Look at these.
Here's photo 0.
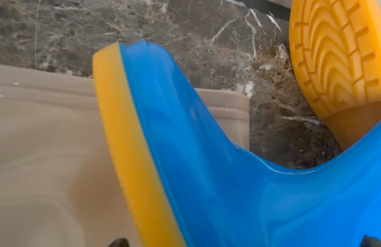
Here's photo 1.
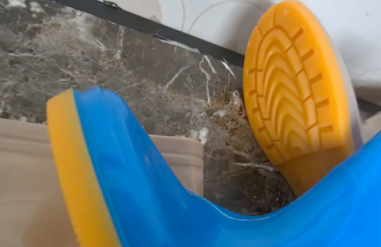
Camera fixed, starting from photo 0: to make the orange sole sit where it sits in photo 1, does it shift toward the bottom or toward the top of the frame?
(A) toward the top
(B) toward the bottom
(B)
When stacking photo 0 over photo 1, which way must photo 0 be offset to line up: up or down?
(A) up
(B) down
(B)
